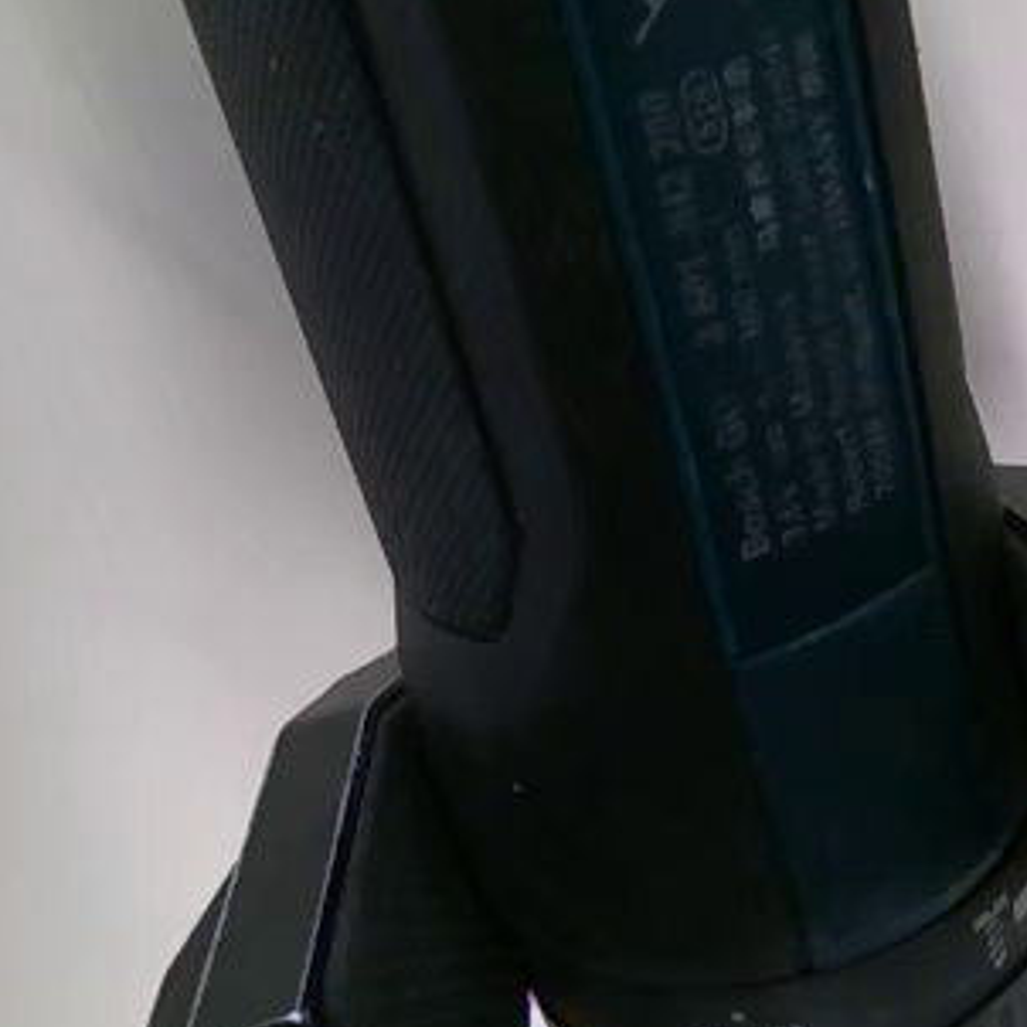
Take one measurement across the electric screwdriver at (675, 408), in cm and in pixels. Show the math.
Actual size ≈ 3.1 cm
Edges: (356, 464), (959, 360)
Size in the image = sqrt((959 - 356)^2 + (464 - 360)^2) = 612 px
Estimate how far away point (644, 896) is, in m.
0.07
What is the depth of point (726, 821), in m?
0.07
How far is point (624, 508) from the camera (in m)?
0.06
